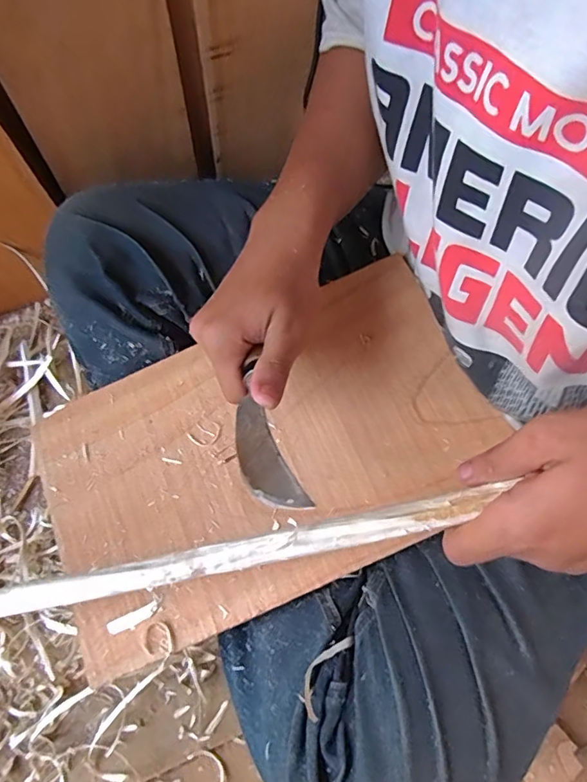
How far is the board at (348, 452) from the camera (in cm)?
36.6
